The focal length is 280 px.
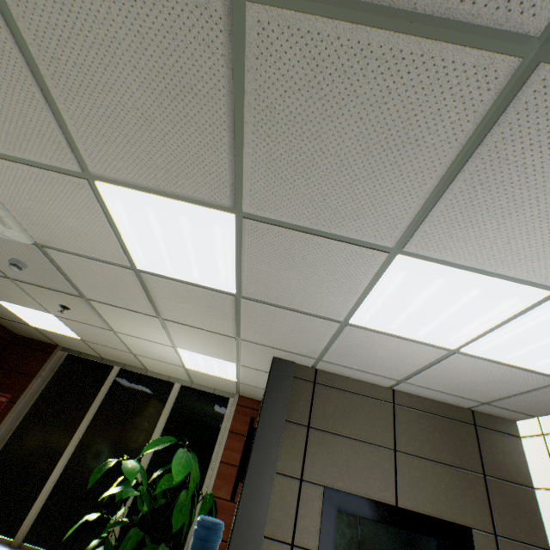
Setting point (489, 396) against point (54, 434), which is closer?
point (489, 396)

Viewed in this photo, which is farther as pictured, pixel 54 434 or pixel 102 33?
pixel 54 434

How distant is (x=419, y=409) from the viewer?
339cm

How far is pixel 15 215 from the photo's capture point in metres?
2.32

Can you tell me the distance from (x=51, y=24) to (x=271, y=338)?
2.79 m

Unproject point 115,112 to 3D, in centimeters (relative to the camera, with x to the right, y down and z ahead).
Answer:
(-80, -82, 138)

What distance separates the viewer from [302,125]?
1.23m

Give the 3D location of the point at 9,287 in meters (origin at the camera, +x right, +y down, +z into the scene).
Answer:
(-3.62, 0.17, 3.75)

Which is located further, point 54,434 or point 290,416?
point 54,434

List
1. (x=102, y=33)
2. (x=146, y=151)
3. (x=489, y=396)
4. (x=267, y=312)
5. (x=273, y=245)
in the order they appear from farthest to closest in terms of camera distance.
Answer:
1. (x=489, y=396)
2. (x=267, y=312)
3. (x=273, y=245)
4. (x=146, y=151)
5. (x=102, y=33)

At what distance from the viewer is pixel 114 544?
3908mm

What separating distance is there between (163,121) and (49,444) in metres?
6.49

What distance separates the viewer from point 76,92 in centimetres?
134

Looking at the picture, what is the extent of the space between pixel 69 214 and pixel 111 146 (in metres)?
0.94

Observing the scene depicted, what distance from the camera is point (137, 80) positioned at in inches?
48.6

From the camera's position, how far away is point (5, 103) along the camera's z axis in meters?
1.48

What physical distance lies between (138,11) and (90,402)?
6587 millimetres

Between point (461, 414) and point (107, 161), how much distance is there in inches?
175

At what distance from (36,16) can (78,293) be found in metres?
2.95

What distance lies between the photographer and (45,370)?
18.5 feet

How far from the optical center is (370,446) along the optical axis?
3098 mm

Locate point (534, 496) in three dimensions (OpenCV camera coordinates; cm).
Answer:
(282, 241, 299)

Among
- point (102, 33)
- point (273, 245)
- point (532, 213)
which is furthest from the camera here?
point (273, 245)
